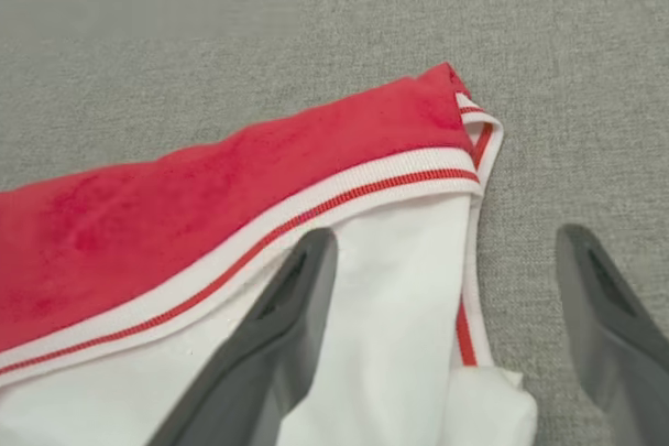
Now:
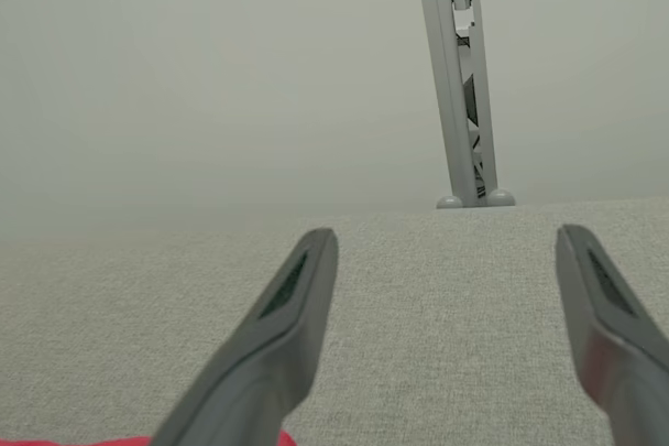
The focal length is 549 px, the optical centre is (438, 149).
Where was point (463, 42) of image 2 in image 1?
out of view
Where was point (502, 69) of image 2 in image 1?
out of view
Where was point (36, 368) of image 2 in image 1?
out of view
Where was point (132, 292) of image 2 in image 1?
out of view
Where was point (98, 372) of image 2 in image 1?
out of view
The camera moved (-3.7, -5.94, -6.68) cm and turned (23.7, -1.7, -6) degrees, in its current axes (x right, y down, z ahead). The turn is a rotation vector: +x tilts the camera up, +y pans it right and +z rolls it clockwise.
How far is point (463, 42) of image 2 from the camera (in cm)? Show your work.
In image 1: out of view, so can't triangulate
Depth: about 70.4 cm
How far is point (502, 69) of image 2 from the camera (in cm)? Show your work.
In image 1: out of view, so can't triangulate
Depth: about 70.6 cm
